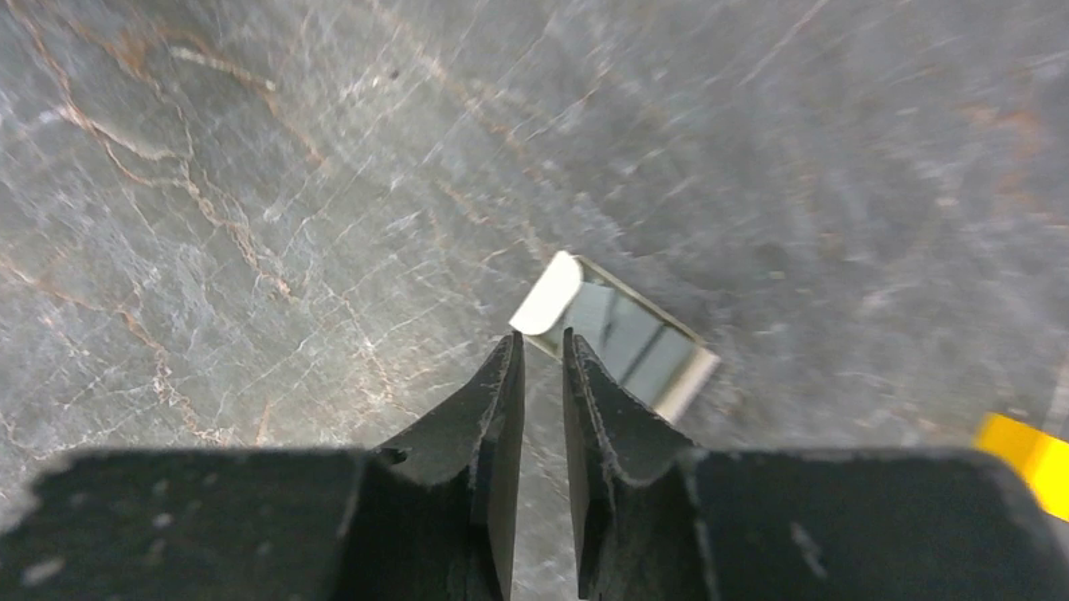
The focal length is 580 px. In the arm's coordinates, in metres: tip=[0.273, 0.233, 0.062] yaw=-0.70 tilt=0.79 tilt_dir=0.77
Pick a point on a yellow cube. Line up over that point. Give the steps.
Yellow cube: at (1064, 472)
Going straight down, the gripper lands at: (532, 322)
Gap right in the picture ≈ 0.185 m
Gap up in the picture ≈ -0.055 m
Picture right, in the arm's axes = (cos(yaw), sin(yaw)) = (cos(-0.70), sin(-0.70)) = (0.765, -0.644)
Picture up, in the arm's axes = (-sin(yaw), cos(yaw)) = (0.644, 0.765)
Move = gap right × picture right + gap up × picture up = 0.185 × (0.765, -0.644) + (-0.055) × (0.644, 0.765) = (0.106, -0.161) m
Goal = tip + move = (0.273, 0.233) + (0.106, -0.161) = (0.379, 0.072) m
Length of the move = √(0.106² + (-0.161)²) = 0.193 m
Lined up before moving (within 0.02 m)? 0.193 ≥ 0.02, so no
